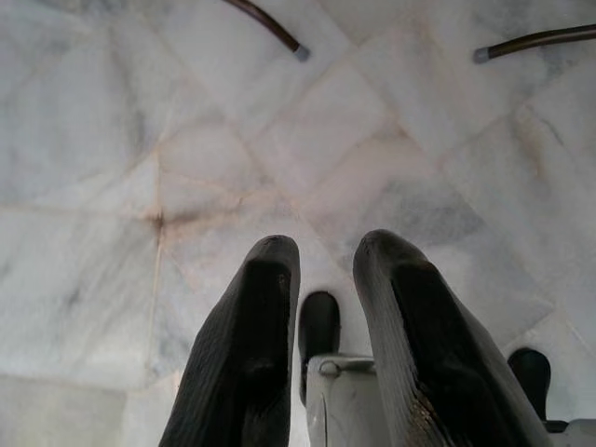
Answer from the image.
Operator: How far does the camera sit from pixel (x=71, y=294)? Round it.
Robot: 70 cm
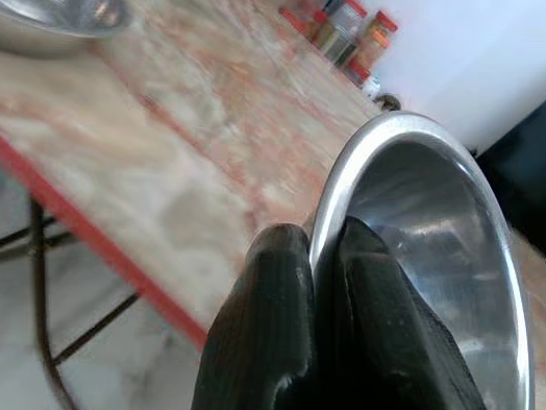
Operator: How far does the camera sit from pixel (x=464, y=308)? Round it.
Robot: 16 cm
